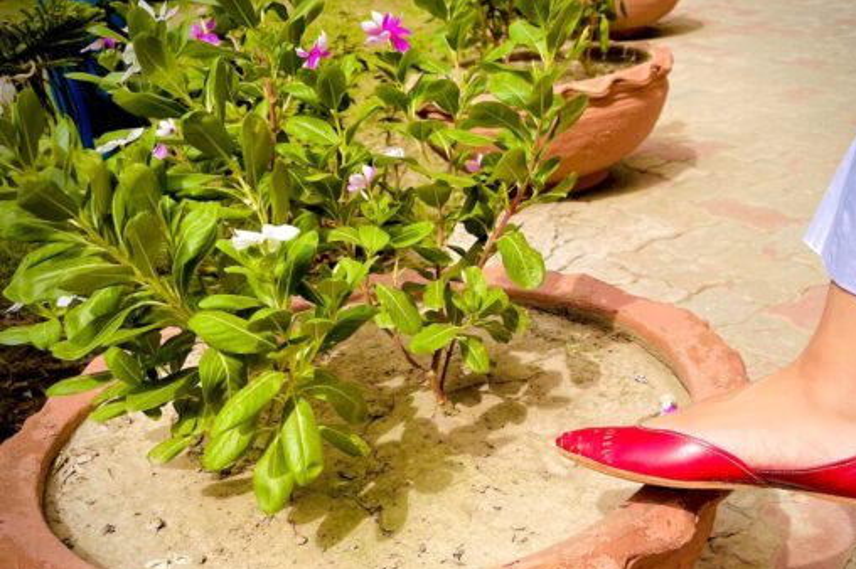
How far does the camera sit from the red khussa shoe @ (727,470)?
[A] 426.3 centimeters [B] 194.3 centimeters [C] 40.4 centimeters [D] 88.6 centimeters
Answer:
[D] 88.6 centimeters
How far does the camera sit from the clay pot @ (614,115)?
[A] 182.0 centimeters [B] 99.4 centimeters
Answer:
[A] 182.0 centimeters
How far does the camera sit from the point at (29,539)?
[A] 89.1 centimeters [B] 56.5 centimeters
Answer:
[A] 89.1 centimeters
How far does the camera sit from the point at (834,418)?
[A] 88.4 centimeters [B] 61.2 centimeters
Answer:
[A] 88.4 centimeters
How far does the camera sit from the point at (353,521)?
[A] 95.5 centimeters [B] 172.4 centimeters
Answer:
[A] 95.5 centimeters
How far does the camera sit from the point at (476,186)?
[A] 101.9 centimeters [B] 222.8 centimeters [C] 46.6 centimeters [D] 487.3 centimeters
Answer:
[A] 101.9 centimeters
